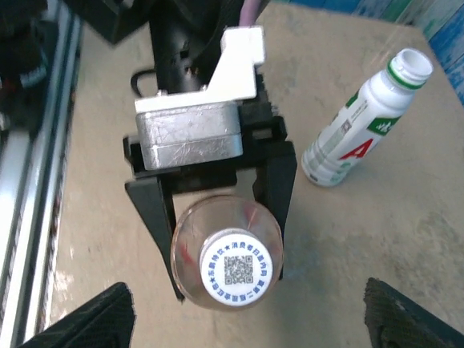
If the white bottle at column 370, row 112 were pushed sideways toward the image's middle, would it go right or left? left
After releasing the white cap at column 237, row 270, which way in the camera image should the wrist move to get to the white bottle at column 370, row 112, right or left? right
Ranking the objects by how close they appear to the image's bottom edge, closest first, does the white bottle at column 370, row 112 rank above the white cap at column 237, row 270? no
